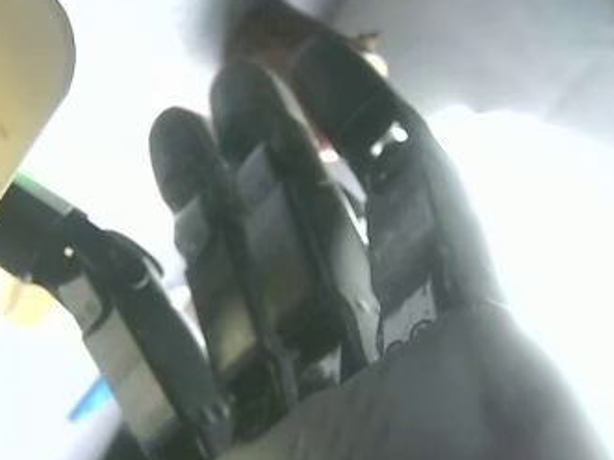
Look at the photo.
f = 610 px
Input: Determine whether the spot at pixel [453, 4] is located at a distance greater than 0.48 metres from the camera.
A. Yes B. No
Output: B
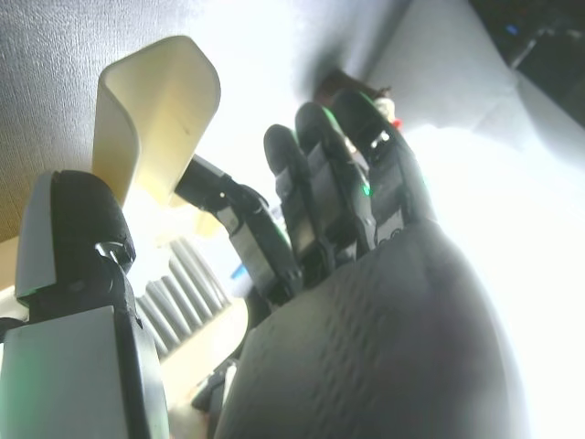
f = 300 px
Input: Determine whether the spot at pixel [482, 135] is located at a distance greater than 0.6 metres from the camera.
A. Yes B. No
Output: B
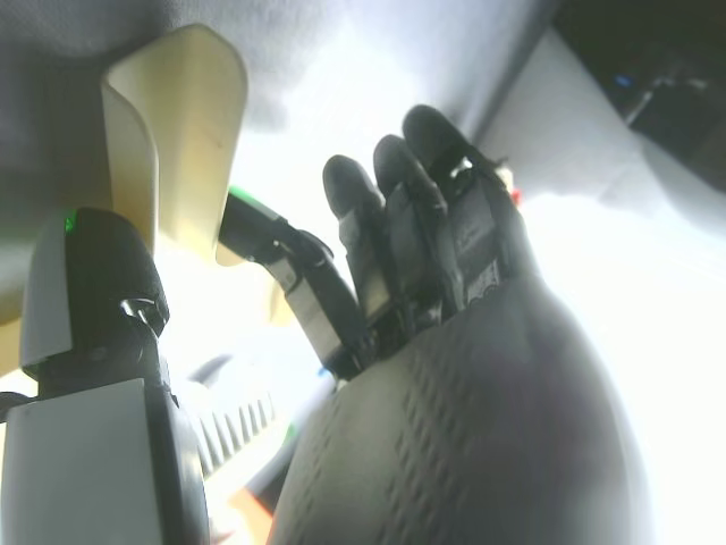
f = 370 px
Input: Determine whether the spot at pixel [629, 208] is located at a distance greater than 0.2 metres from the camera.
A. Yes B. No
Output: A
